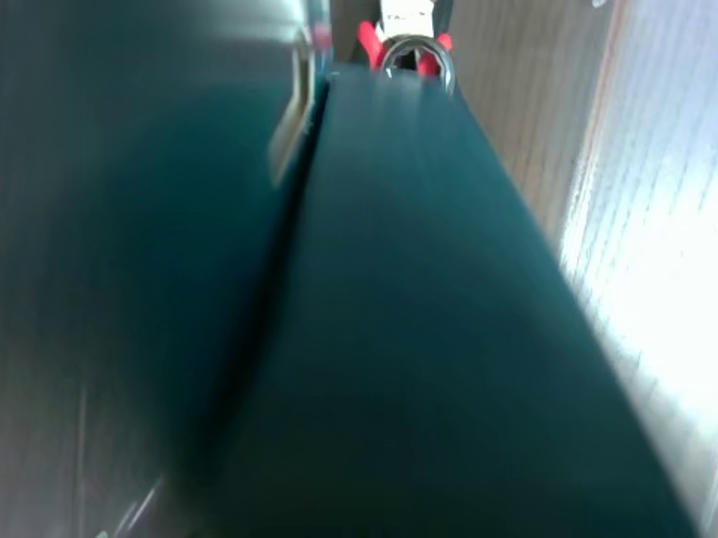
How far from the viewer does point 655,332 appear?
0.165 m

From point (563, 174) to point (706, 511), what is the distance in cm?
14.2

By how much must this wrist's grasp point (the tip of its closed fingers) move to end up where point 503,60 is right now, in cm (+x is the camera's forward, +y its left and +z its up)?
(6.2, -4.0, 10.3)

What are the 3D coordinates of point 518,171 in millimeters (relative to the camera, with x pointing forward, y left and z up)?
(161, -54, 33)

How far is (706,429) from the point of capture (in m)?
0.169

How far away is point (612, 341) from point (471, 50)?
0.370 ft

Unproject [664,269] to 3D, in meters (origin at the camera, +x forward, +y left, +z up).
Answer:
(0.162, -0.108, 0.000)

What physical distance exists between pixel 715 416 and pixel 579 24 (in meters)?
0.149

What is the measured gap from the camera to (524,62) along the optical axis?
0.513 feet

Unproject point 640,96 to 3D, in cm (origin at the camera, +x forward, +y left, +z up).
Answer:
(15.5, -9.5, 5.8)

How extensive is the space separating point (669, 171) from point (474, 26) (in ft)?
0.271

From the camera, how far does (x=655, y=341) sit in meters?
0.166

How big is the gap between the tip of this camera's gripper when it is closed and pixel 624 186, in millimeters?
123

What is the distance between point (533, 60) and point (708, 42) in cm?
5.9

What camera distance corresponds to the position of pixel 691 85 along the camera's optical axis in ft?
0.501

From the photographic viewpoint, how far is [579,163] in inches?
6.27

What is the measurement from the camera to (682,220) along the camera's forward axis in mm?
159

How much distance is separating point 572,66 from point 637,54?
0.022 m

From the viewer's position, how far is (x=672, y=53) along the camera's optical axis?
15.2 centimetres

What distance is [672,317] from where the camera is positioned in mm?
164
